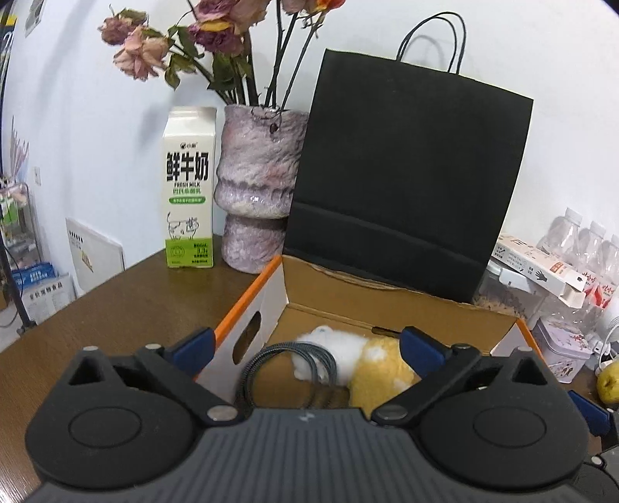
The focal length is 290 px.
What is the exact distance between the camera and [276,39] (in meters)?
0.381

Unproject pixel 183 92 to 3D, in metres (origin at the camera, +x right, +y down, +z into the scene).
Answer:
(-0.252, -0.335, 0.477)

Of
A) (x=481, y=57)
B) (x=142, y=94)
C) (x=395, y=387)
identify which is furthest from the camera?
(x=142, y=94)

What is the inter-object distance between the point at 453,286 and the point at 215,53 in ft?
1.423

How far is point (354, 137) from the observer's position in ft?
1.012

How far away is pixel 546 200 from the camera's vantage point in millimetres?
327

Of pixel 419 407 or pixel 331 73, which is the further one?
pixel 331 73

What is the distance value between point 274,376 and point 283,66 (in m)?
0.450

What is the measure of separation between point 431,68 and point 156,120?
555 millimetres

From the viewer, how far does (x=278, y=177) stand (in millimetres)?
358

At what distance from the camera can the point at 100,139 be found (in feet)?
2.010

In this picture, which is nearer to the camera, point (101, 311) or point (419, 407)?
point (419, 407)

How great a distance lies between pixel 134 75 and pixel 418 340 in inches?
15.20

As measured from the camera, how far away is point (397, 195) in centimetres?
31.4

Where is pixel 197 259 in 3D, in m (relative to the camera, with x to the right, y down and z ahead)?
(-0.166, 0.002, 0.415)

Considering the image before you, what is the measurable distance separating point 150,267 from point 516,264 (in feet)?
1.680

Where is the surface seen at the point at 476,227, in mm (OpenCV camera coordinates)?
(191, -34, 286)

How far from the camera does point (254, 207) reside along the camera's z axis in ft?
1.208

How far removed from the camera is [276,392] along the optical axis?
9.93 inches

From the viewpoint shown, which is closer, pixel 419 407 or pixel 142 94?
pixel 419 407

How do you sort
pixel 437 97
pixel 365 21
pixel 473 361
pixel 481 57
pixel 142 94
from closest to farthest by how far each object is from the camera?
pixel 473 361
pixel 437 97
pixel 481 57
pixel 365 21
pixel 142 94

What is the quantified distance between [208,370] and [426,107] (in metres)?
0.329

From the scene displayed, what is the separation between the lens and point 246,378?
24.3 centimetres
